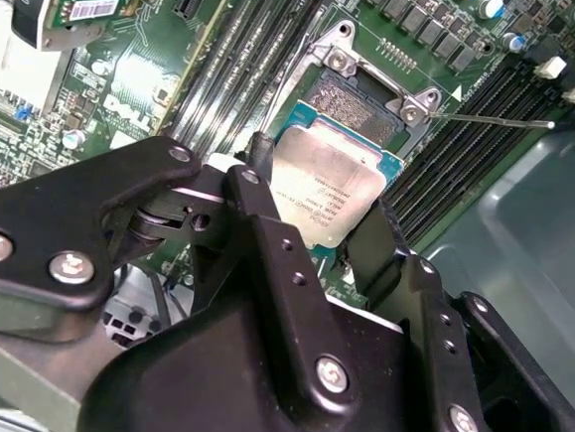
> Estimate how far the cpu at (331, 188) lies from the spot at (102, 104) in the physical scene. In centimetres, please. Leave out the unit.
14.1
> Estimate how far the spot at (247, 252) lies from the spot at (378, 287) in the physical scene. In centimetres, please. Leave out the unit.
5.9
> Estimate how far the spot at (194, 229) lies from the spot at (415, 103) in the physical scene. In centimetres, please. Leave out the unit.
14.1
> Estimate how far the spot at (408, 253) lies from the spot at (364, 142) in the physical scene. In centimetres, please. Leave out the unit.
4.7
